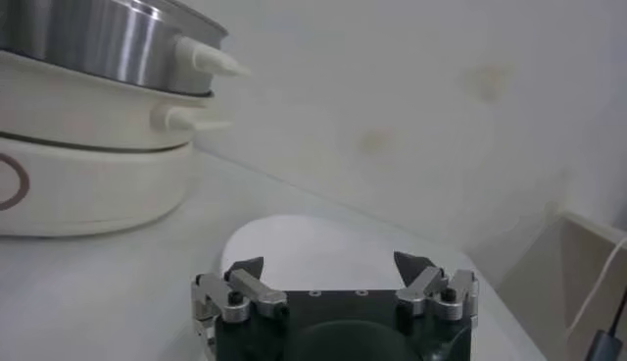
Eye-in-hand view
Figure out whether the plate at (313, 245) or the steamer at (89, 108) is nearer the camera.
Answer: the steamer
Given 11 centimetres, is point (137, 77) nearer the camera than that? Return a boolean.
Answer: false
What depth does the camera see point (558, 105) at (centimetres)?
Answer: 58.0 centimetres
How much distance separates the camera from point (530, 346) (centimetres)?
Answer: 39.6 centimetres
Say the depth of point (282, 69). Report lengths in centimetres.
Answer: 61.7 centimetres
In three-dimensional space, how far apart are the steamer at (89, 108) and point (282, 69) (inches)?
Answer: 16.4 inches
